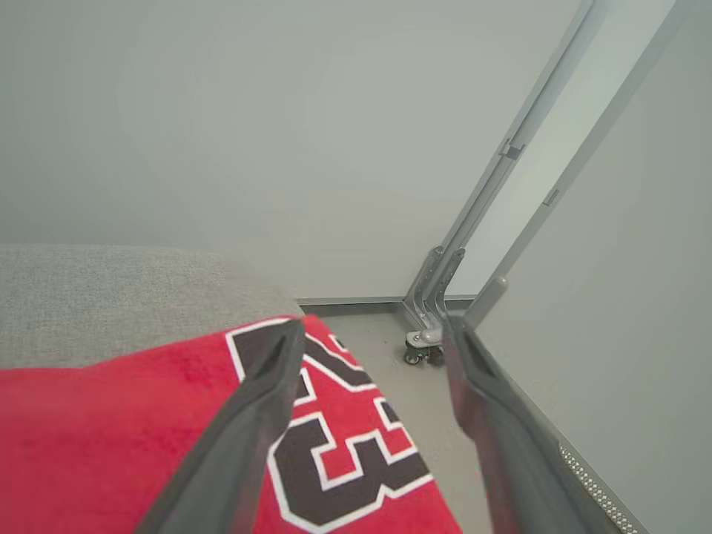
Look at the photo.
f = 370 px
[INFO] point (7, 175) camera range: 428 millimetres
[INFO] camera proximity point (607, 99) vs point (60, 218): point (60, 218)
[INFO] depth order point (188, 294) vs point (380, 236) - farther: point (380, 236)
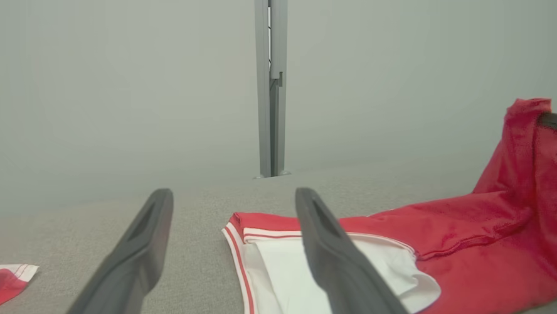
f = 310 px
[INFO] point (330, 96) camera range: 812 millimetres
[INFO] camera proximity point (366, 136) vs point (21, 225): point (21, 225)
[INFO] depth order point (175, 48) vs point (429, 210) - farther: point (175, 48)
